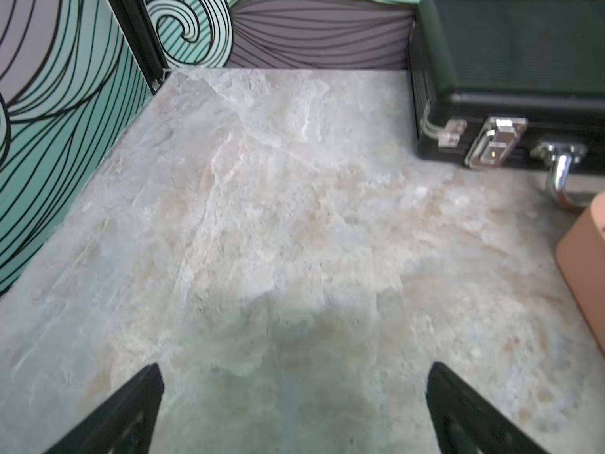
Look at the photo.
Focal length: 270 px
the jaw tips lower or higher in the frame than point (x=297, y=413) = Higher.
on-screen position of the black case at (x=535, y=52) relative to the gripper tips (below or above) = Above.
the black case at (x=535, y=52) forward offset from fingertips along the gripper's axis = 197 mm.
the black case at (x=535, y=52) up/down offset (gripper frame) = Up: 106 mm.
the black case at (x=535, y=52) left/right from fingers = Right: 204 mm.
